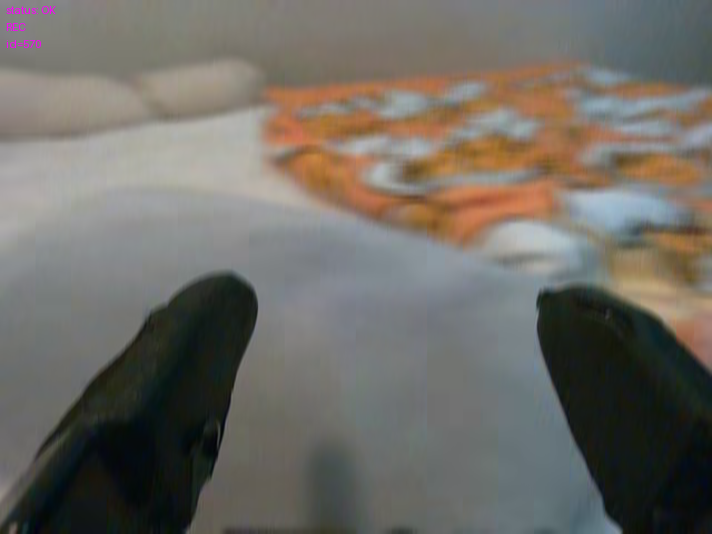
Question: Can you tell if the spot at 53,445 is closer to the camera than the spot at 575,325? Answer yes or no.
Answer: yes

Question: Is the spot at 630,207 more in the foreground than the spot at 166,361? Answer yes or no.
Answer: no

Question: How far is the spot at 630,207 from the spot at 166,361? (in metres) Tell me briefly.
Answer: It comes to 0.53m.

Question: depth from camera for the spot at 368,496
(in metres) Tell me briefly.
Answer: About 0.15m from the camera.

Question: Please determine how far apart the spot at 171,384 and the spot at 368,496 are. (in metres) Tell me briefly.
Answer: I get 0.10m.

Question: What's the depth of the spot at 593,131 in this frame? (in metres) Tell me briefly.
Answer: Approximately 0.79m.

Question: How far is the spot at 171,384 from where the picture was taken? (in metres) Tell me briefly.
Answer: 0.06m or so.

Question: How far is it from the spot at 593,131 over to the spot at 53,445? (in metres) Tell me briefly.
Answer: 0.89m

